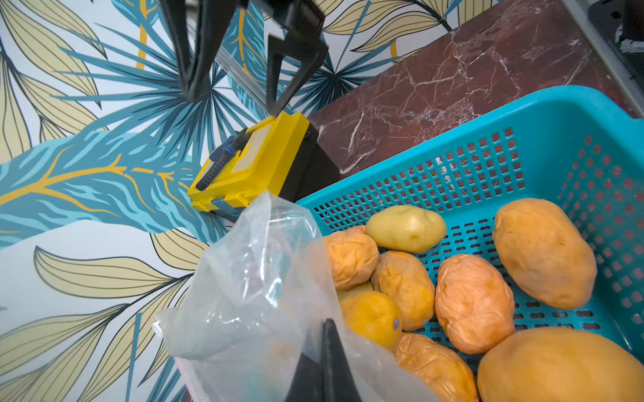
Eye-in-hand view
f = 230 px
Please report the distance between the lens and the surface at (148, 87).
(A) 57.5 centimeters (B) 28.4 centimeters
(A)
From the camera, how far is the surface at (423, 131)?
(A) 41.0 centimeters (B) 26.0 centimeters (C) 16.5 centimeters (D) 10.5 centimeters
(A)
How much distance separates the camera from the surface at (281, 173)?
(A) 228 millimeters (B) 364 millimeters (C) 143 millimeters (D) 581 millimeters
(B)
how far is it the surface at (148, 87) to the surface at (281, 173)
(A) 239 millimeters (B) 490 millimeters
(B)
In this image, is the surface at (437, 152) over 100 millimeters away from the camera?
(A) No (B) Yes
(B)
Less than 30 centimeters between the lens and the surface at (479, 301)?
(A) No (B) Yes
(B)
